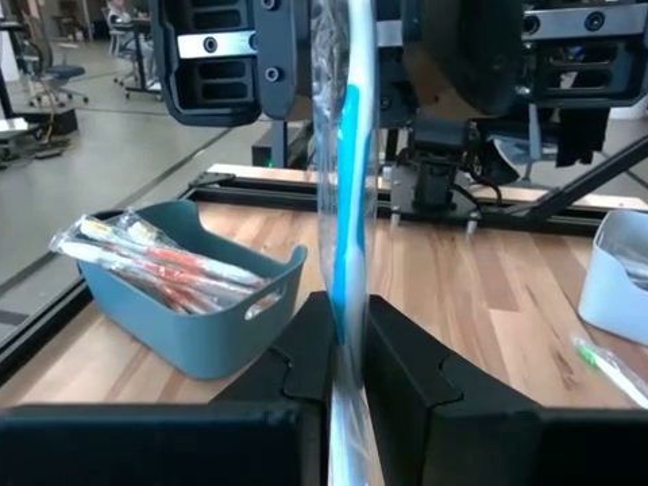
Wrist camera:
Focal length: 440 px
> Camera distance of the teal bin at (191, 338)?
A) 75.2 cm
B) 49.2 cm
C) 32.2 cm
C)
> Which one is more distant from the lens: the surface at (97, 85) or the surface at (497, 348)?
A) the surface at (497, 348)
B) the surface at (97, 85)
B)
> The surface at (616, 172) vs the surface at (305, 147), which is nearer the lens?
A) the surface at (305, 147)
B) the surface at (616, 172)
B)
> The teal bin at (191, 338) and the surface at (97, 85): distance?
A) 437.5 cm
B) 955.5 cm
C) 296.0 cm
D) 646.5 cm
D)
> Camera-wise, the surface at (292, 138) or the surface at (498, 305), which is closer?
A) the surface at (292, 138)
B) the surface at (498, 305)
B)
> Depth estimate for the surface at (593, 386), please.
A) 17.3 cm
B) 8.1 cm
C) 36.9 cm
C)
